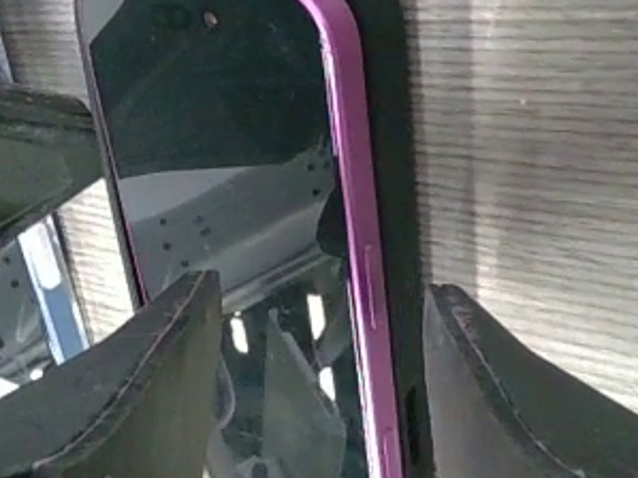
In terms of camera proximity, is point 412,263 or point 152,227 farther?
point 152,227

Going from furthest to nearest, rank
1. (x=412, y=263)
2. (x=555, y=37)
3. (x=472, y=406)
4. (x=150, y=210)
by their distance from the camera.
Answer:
(x=150, y=210) > (x=412, y=263) > (x=555, y=37) > (x=472, y=406)

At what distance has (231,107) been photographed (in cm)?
15.2

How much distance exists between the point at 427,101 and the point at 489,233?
27 millimetres

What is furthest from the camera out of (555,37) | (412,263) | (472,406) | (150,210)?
(150,210)

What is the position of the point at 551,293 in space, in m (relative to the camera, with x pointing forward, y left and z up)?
(0.153, -0.043, -0.010)

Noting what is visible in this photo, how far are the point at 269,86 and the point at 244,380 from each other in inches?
2.78

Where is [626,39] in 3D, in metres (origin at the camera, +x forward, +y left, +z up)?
(0.125, -0.047, 0.031)

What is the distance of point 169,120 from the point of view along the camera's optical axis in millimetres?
165

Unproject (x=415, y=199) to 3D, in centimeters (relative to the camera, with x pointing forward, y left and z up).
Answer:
(15.7, -1.8, 0.8)

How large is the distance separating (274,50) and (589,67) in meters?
0.052

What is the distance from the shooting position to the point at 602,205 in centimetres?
14.0

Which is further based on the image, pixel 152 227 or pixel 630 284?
pixel 152 227

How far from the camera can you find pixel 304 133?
0.144 metres

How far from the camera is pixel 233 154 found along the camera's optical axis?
15.7 cm

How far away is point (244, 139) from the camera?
15.4cm

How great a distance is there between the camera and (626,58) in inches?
4.99

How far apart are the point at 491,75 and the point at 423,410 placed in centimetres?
7.3

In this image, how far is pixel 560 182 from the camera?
5.59 inches

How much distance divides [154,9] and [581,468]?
0.383 feet

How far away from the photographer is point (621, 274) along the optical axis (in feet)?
0.471

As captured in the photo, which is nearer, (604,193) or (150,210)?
(604,193)
